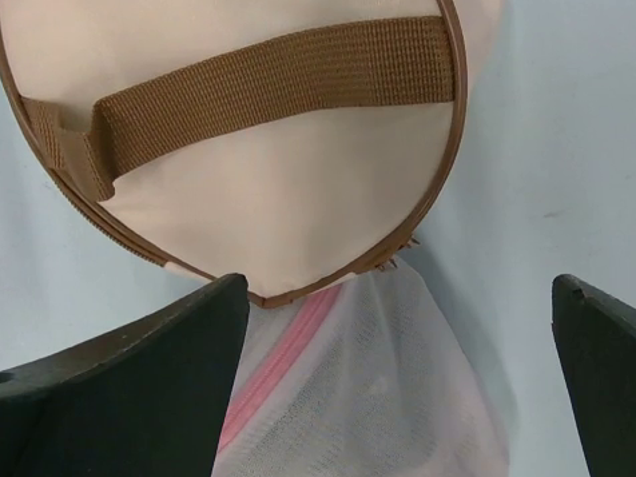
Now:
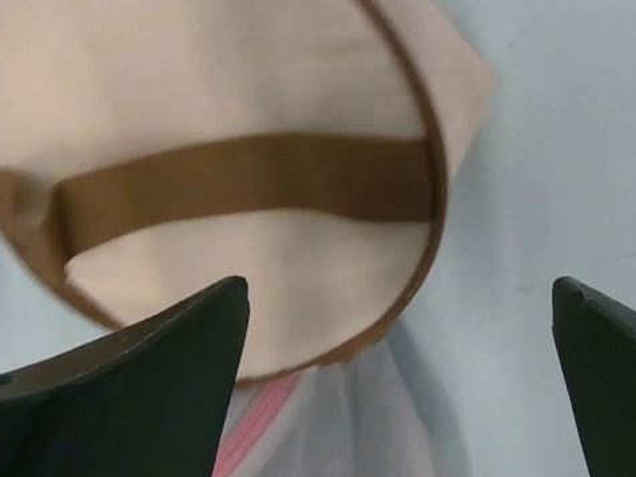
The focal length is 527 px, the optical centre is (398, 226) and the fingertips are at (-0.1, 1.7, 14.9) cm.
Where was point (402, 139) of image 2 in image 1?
[418, 17]
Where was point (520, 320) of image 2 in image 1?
[551, 245]
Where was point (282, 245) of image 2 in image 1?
[310, 150]
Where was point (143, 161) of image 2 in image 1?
[174, 76]
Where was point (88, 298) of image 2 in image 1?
[135, 234]
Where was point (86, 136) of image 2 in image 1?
[119, 59]
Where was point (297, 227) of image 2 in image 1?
[322, 129]
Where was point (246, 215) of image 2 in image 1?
[275, 123]
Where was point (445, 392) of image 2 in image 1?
[483, 322]
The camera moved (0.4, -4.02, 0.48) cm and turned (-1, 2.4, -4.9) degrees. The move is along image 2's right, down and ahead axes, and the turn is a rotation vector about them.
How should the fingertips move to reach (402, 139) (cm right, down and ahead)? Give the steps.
Same point in image 1: (418, 17)
Lens distortion: small
Without the rotation = (418, 17) rotated by (1, -2.4, 4.9) degrees = (414, 8)
Disparity in y = 8 - 139 = -131 px
Pixels from centre = 8 - 226 = -218 px
Depth = (focal length · move down - pixels from centre · move ahead) / disparity = (527 · (-4.02) - (-218) · 0.48) / (-131) = (-2118.54 - (-104.64)) / (-131) = -2013.9 / (-131) = 15.4 cm
Right of the camera = (x - centre x) · depth / focal length = (402 - 398) · 15.4 / 527 = 0.1 cm
Down from the camera = (y - centre y) · depth / focal length = (139 - 226) · 15.4 / 527 = -2.5 cm
From the fingertips = (right, down, depth) - fingertips = (0.1, -2.5, 15.4) - (-0.1, 1.7, 14.9) = (0.2, -4.2, 0.5) cm
Is that point where the fingertips would close? no
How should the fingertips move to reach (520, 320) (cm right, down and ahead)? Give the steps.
Same point in image 1: (551, 245)
Lens distortion: small
Without the rotation = (551, 245) rotated by (1, -2.4, 4.9) degrees = (526, 248)
Disparity in y = 248 - 320 = -72 px
Pixels from centre = 248 - 226 = 22 px
Depth = (focal length · move down - pixels from centre · move ahead) / disparity = (527 · (-4.02) - 22 · 0.48) / (-72) = (-2118.54 - 10.56) / (-72) = -2129.1 / (-72) = 29.6 cm
Right of the camera = (x - centre x) · depth / focal length = (520 - 398) · 29.6 / 527 = 6.9 cm
Down from the camera = (y - centre y) · depth / focal length = (320 - 226) · 29.6 / 527 = 5.3 cm
From the fingertips = (right, down, depth) - fingertips = (6.9, 5.3, 29.6) - (-0.1, 1.7, 14.9) = (7.0, 3.6, 14.7) cm
Is that point where the fingertips would close? no
